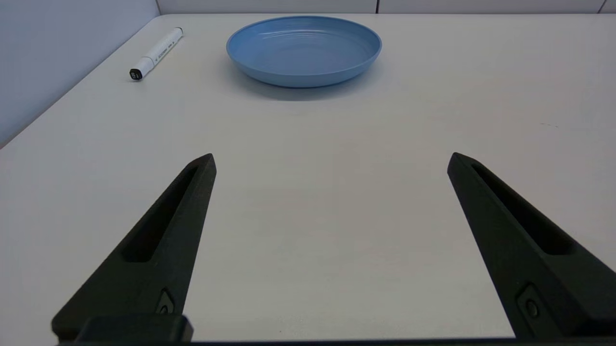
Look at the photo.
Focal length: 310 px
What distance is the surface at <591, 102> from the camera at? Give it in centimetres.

Approximately 34.9 centimetres

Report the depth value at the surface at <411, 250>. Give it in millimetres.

Approximately 209 millimetres

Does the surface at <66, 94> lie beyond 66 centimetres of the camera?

Nope

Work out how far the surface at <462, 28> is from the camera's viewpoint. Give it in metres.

Approximately 0.529 metres

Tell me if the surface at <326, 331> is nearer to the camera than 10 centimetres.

Nope

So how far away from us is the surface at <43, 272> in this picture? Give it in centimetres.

Approximately 19.9 centimetres

